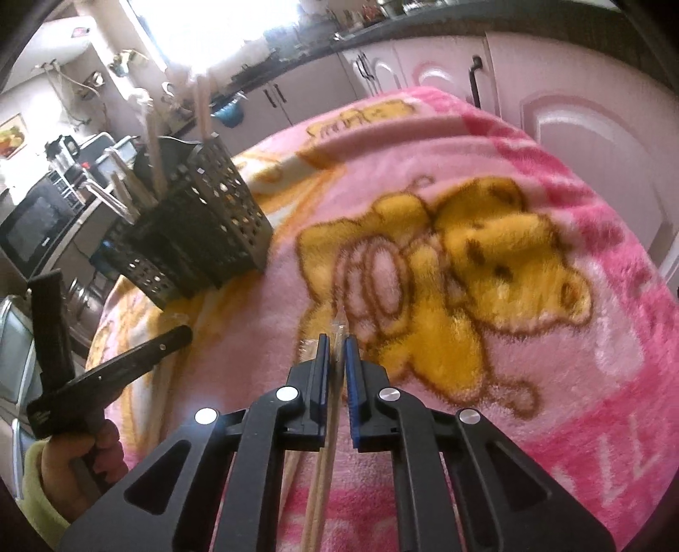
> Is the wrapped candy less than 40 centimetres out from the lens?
No wrapped candy visible
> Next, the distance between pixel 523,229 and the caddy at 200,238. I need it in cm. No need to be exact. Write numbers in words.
Twenty-six centimetres
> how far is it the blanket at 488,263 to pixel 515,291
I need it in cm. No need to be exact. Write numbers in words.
Three centimetres
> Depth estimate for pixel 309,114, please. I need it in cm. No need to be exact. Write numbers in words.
One hundred twenty-seven centimetres
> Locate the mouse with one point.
Mouse not found
